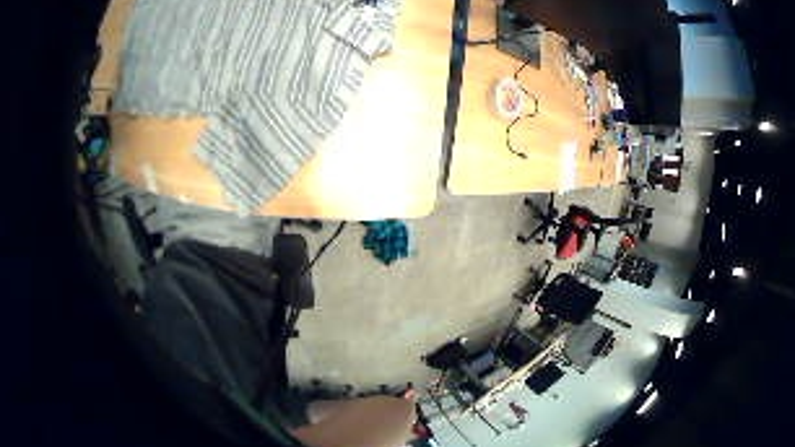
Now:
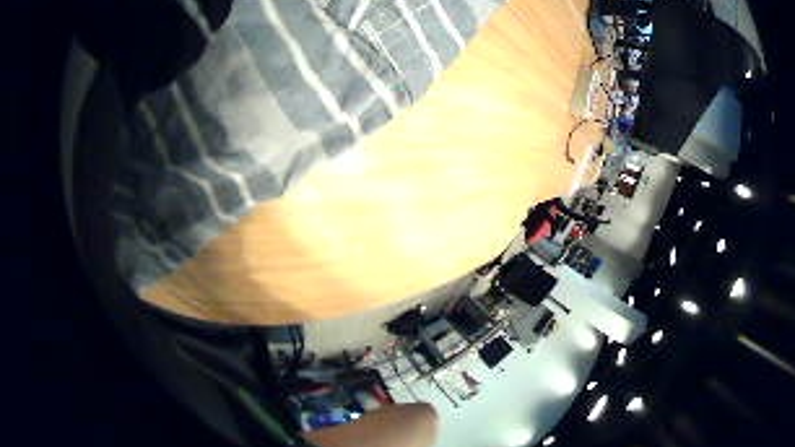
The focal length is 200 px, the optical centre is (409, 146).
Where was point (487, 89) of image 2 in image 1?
[354, 121]
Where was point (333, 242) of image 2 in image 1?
[309, 168]
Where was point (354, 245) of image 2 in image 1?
[315, 170]
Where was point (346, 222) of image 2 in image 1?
[312, 161]
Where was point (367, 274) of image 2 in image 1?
[322, 185]
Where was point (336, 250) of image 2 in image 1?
[310, 171]
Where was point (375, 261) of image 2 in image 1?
[324, 179]
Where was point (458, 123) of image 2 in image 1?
[344, 133]
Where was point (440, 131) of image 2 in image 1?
[337, 135]
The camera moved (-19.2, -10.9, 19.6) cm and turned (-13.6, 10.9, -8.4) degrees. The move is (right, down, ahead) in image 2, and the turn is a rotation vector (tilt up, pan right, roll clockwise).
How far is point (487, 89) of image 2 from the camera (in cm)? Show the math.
Same point in image 1: (354, 121)
Lens distortion: small
With the camera's turn undone = (354, 121) rotated by (13.6, -10.9, 8.4) degrees = (313, 54)
Shift in x = 313 - 487 = -174 px
Pixels from centre = 313 - 409 = -96 px
Depth = (focal length · move right - pixels from centre · move ahead) / shift = (200 · (-19.2) - (-96) · 19.6) / (-174) = (-3840 - (-1881.6)) / (-174) = -1958.4 / (-174) = 11.3 cm
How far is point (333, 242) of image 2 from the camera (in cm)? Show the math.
Same point in image 1: (309, 168)
Lens distortion: too large to triangulate
Estimated depth ≈ 8.4 cm
